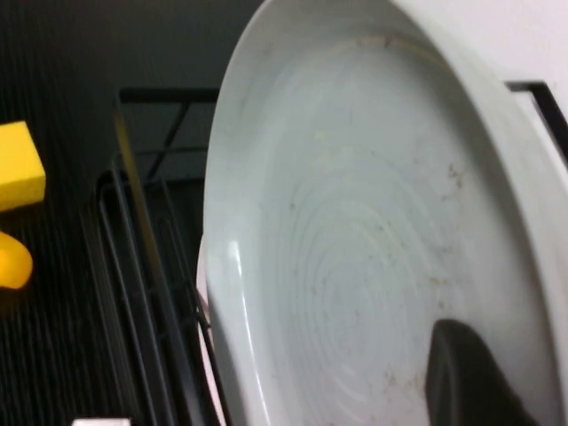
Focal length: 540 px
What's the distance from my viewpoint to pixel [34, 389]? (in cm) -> Around 28.6 centimeters.
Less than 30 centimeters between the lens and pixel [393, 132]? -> Yes.
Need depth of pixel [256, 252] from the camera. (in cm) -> Around 23.8 centimeters.
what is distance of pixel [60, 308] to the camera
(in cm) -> Around 30.5 centimeters.
